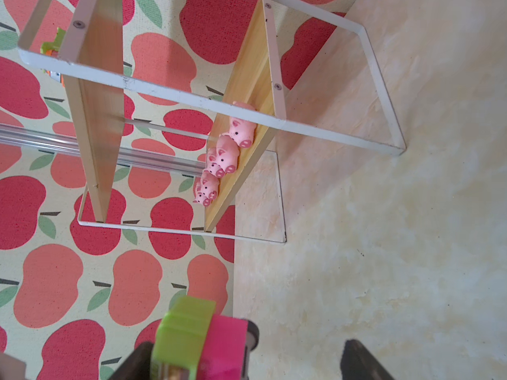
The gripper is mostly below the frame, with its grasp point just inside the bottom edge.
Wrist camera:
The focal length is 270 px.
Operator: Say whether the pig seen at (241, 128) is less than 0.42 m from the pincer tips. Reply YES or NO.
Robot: YES
